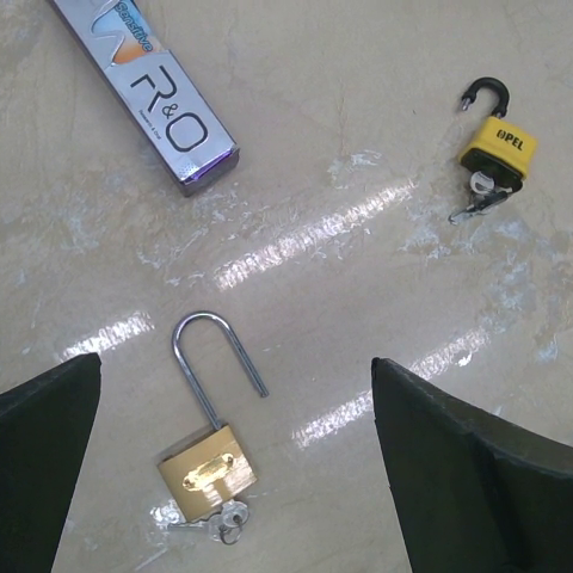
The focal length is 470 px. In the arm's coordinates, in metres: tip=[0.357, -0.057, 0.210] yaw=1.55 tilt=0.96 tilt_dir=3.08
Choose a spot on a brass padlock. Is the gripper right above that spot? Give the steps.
Brass padlock: pixel (208, 474)
Going straight down, the gripper lands at: (227, 354)
Offset right in the picture: about -0.012 m
Offset up in the picture: about -0.080 m
Picture right, in the arm's axes = (cos(yaw), sin(yaw)) = (cos(1.55), sin(1.55)) = (0.021, 1.000)
Picture up, in the arm's axes = (-sin(yaw), cos(yaw)) = (-1.000, 0.021)
Move = offset right * picture right + offset up * picture up = -0.012 * (0.021, 1.000) + (-0.080) * (-1.000, 0.021) = (0.080, -0.014) m
Goal = tip + move = (0.357, -0.057) + (0.080, -0.014) = (0.437, -0.071) m
Length of the move = sqrt(0.080^2 + (-0.014)^2) = 0.081 m
Lined up (within 0.02 m)? 0.081 >= 0.02, so no
